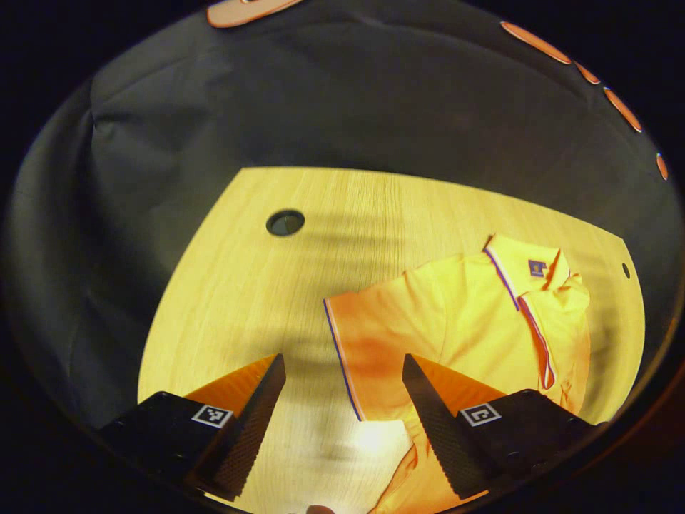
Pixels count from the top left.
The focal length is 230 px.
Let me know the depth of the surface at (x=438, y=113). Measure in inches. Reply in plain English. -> The range from the camera to the surface at (x=438, y=113) is 9.4 inches.
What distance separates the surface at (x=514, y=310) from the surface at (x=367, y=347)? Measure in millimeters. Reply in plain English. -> The 3D distance between the surface at (x=514, y=310) and the surface at (x=367, y=347) comes to 185 millimeters.
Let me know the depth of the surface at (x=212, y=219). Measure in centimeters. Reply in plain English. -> The z-distance from the camera to the surface at (x=212, y=219) is 32.5 centimeters.
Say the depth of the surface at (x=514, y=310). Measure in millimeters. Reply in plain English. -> The distance between the lens and the surface at (x=514, y=310) is 209 millimeters.
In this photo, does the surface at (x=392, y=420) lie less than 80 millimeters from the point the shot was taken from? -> No
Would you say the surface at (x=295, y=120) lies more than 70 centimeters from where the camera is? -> No
